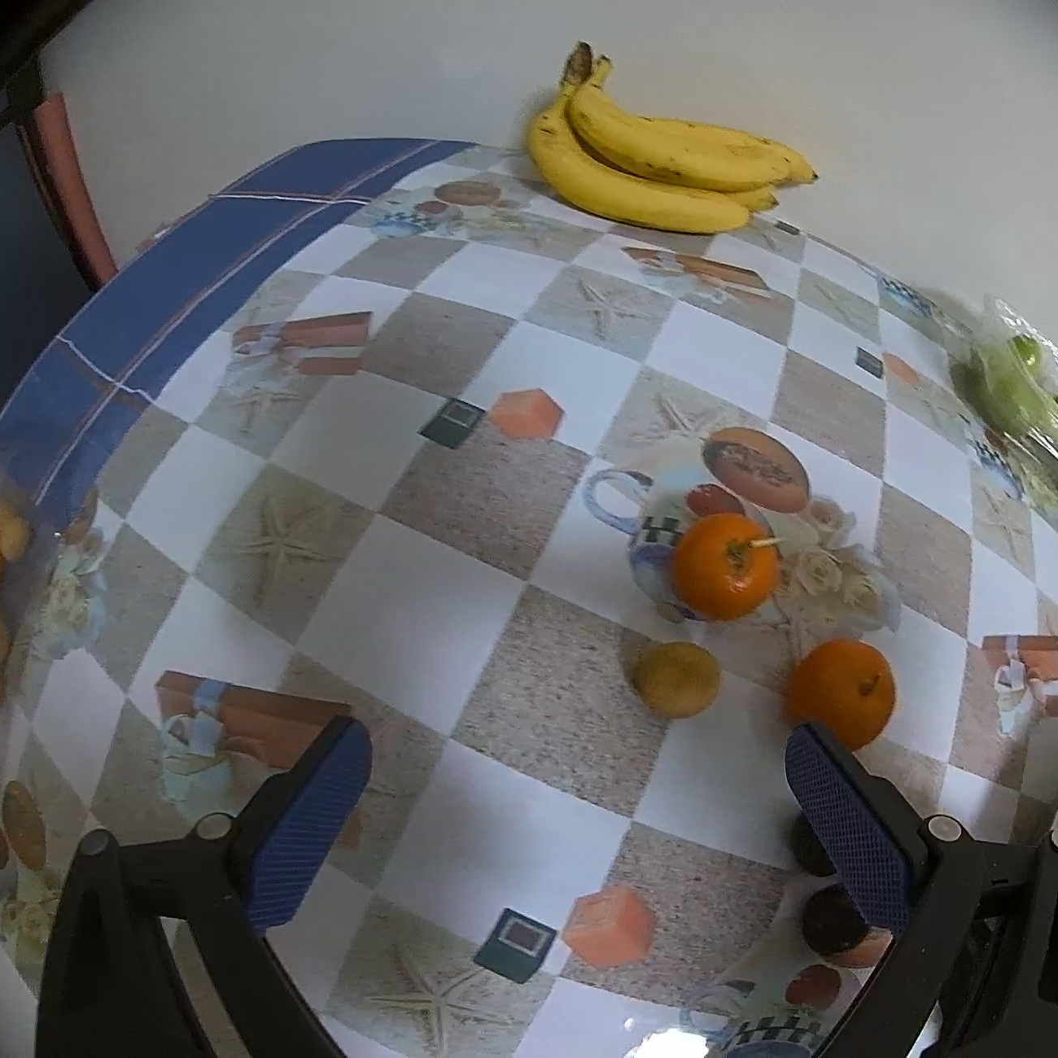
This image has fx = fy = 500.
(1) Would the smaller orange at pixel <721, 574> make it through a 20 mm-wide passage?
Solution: no
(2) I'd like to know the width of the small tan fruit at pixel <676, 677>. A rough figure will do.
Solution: 28 mm
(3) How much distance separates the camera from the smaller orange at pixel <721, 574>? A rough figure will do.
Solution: 158 mm
